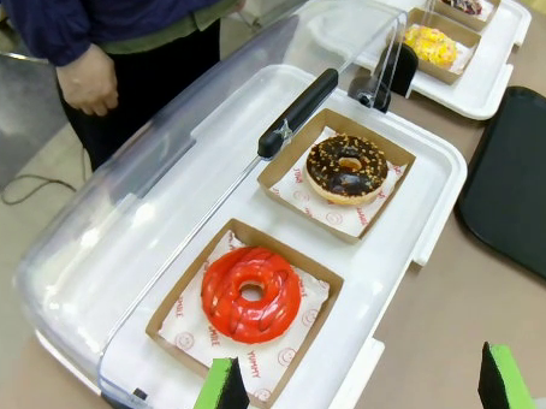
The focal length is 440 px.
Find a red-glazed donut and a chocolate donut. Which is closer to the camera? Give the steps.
Red-glazed donut: pixel (251, 322), depth ~ 36.8 cm
Chocolate donut: pixel (345, 164), depth ~ 48.8 cm
Compare the depths: 36.8 < 48.8
Answer: red-glazed donut
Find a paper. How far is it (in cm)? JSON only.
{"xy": [350, 220], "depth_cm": 47.7}
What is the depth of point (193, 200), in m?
0.466
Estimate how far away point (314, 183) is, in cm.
46.9
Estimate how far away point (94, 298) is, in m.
0.393
